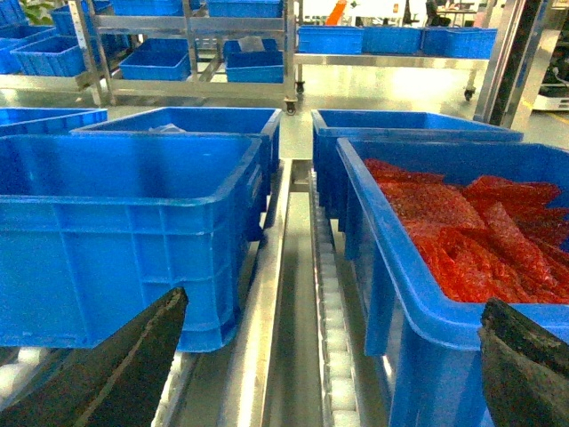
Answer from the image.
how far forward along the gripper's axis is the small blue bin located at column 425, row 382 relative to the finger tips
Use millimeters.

about 56 millimeters

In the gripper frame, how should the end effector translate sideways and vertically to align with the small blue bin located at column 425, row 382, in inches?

right: 2.7 inches, down: 4.5 inches

